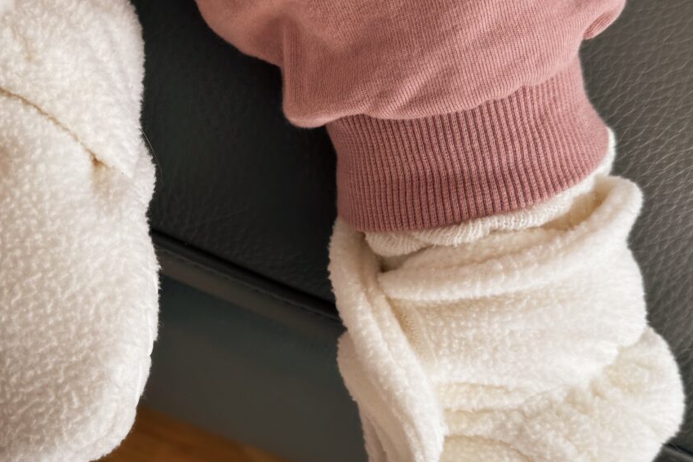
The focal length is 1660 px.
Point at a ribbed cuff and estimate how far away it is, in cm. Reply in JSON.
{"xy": [468, 157], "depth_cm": 42.7}
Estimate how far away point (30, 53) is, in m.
0.427
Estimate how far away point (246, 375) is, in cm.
55.8
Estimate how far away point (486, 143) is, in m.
0.426
